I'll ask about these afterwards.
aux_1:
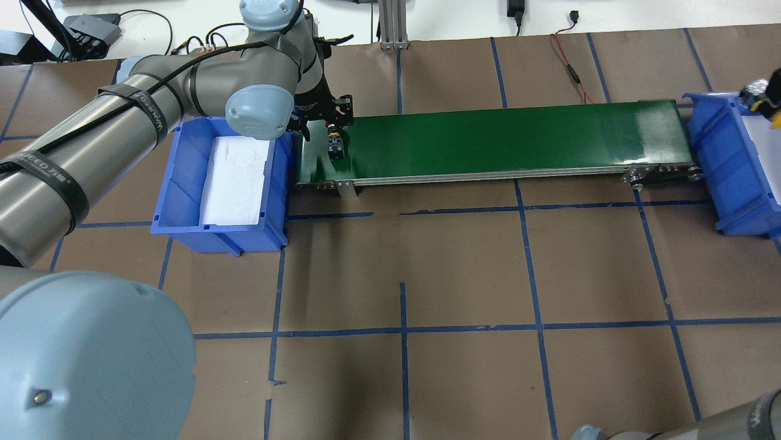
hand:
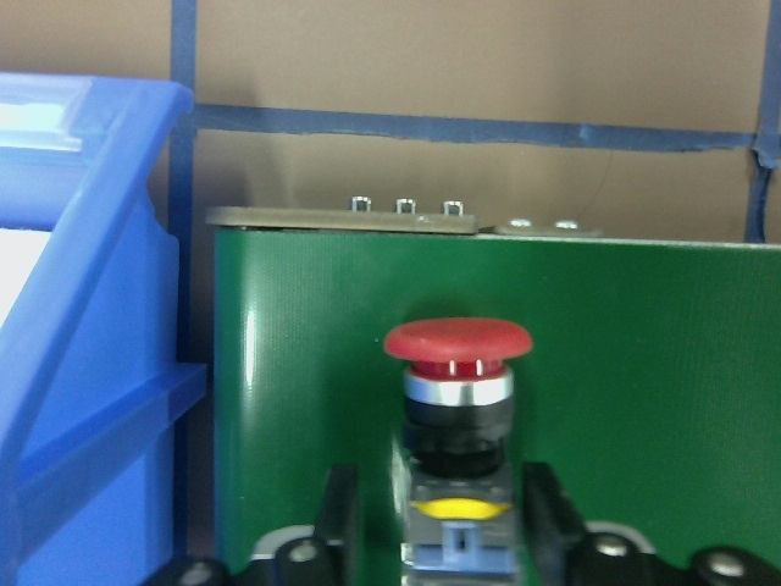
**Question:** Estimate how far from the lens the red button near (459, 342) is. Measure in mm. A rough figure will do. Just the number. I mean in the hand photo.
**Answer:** 147

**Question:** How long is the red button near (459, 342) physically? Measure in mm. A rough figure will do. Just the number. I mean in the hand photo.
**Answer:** 40

